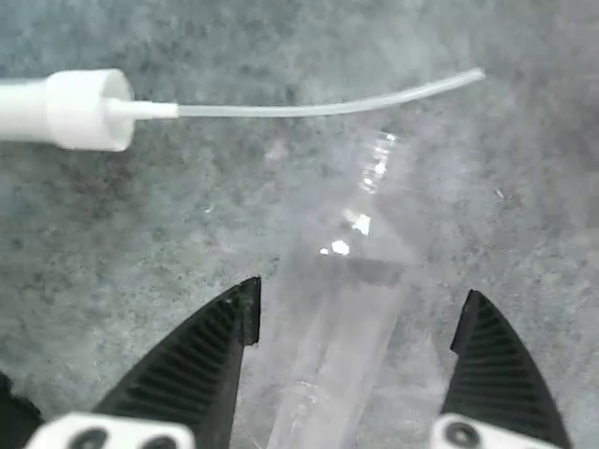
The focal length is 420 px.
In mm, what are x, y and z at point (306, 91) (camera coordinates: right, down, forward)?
(-1, -44, 138)

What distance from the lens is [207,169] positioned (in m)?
0.145

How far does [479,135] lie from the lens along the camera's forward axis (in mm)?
144

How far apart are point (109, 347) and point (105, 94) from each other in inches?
3.88

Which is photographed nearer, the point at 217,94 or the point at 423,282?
the point at 217,94

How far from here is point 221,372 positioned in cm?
9.5

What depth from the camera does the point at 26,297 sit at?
15.8 centimetres

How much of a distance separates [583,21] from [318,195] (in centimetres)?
10.1

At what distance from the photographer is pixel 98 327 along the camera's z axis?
16.3 centimetres

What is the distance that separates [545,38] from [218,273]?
13.6 centimetres

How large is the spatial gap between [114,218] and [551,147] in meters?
0.154

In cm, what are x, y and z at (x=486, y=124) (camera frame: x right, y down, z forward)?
(6.0, -3.4, 14.3)

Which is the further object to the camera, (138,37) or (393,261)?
(393,261)

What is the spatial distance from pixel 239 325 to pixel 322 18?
0.096 m

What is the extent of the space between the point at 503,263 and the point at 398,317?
0.144 ft

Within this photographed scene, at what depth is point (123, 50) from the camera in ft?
0.435

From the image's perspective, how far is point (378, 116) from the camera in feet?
0.462

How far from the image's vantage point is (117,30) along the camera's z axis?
0.430 feet

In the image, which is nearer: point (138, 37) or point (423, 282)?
point (138, 37)

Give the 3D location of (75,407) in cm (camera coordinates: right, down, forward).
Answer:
(-9.7, 7.6, 17.6)

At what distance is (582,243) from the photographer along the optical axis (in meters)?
0.156
